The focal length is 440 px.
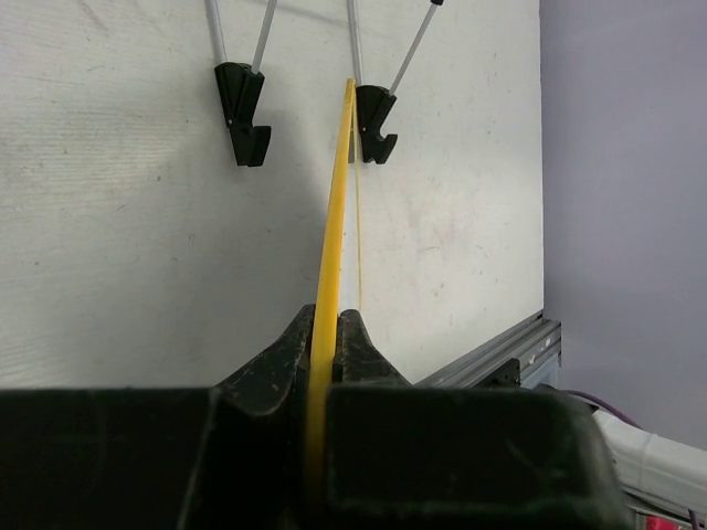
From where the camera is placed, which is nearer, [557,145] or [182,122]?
[182,122]

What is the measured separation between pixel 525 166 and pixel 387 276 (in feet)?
1.237

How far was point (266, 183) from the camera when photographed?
1.147 ft

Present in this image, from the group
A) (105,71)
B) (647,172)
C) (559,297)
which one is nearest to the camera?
(105,71)

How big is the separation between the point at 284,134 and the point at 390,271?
0.186 metres

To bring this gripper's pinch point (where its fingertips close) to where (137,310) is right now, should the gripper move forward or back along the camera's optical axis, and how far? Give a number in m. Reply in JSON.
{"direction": "forward", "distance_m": 0.135}

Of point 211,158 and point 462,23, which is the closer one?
point 211,158

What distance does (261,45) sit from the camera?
0.298 meters

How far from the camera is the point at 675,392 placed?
2.358 ft

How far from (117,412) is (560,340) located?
0.920 metres

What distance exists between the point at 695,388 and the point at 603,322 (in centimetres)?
16.2

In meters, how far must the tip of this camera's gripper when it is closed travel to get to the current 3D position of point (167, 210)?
0.193

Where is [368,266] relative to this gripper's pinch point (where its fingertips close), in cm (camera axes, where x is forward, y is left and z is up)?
(29.2, -2.9, 1.9)

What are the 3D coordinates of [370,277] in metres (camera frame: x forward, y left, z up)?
(0.445, -0.026, -0.009)

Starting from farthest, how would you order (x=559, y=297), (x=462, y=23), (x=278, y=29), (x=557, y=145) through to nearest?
(x=559, y=297) > (x=557, y=145) > (x=462, y=23) > (x=278, y=29)

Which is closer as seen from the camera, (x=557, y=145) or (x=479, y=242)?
(x=479, y=242)

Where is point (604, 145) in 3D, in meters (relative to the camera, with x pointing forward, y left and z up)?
(0.720, -0.435, 0.208)

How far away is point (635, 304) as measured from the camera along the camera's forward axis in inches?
28.92

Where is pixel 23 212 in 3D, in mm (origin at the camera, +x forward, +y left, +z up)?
(237, 178, 31)

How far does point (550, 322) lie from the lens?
2.695 ft

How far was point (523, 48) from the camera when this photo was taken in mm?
665

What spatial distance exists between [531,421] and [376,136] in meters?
0.401

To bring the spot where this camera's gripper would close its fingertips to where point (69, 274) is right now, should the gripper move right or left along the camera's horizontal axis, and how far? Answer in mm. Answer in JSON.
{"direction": "left", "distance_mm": 158}

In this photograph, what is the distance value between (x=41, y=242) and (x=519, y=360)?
0.684 m

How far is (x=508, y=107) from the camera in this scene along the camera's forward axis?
0.643m

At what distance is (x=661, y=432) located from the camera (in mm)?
745

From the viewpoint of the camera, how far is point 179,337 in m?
0.305
